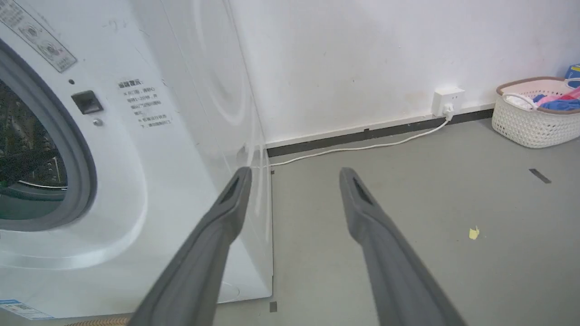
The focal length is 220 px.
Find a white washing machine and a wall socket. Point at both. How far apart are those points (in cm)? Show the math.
White washing machine: at (125, 91), depth ≈ 19.4 cm
Wall socket: at (450, 95), depth ≈ 77.2 cm
Gap in the image plane ≈ 74.2 cm
Depth gap = 77.2 - 19.4 = 57.8 cm
Total distance = √(gap in the image plane² + depth gap²) = √(74.2² + 57.8²) = 94.1 cm
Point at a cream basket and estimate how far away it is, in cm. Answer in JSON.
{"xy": [524, 122], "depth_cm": 67.4}
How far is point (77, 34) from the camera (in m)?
0.165
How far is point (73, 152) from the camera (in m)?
0.247
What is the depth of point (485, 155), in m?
0.710
